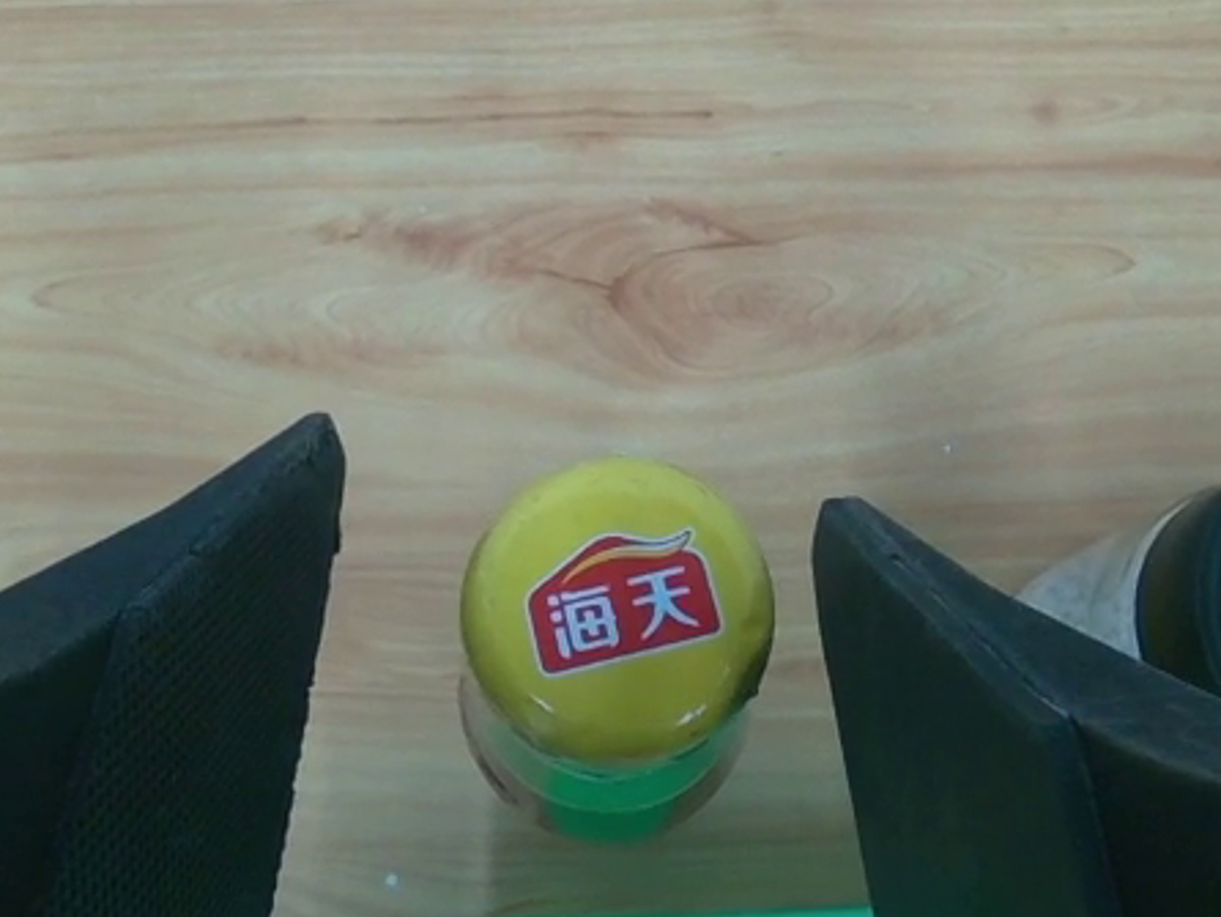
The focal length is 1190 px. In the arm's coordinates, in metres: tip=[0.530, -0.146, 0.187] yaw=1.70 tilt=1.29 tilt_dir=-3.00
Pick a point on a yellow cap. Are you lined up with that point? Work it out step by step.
Yellow cap: pixel (617, 598)
Going straight down, the gripper lands at: (571, 509)
Gap right in the picture ~ 0.006 m
Gap up in the picture ~ -0.017 m
Picture right, in the arm's axes = (cos(yaw), sin(yaw)) = (cos(1.70), sin(1.70)) = (-0.129, 0.992)
Picture up, in the arm's axes = (-sin(yaw), cos(yaw)) = (-0.992, -0.129)
Move = gap right * picture right + gap up * picture up = 0.006 * (-0.129, 0.992) + (-0.017) * (-0.992, -0.129) = (0.016, 0.008) m
Goal = tip + move = (0.530, -0.146) + (0.016, 0.008) = (0.546, -0.138) m
Length of the move = sqrt(0.016**2 + 0.008**2) = 0.018 m
Lined up (within 0.02 m)? 0.018 < 0.02, so yes
